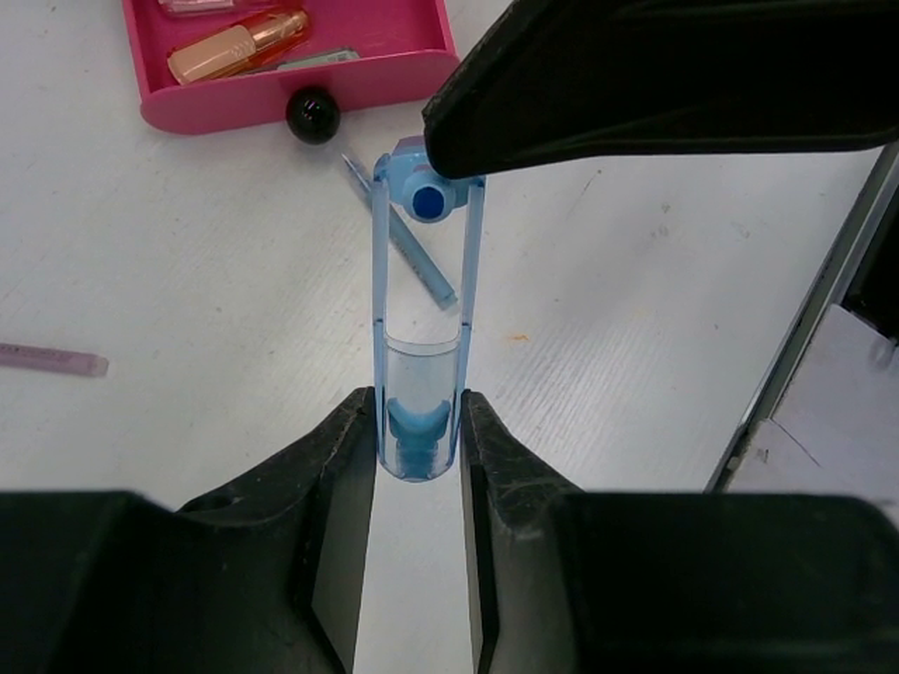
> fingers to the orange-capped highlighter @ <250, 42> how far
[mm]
272 mm.
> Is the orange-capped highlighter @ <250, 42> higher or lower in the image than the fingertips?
Higher.
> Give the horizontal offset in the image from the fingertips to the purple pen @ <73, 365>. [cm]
19.1 cm left.
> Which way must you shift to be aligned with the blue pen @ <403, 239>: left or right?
Left.
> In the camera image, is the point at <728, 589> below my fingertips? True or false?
True.
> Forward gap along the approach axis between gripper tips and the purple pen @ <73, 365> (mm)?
92 mm.
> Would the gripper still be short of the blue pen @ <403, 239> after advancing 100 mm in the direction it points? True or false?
True.
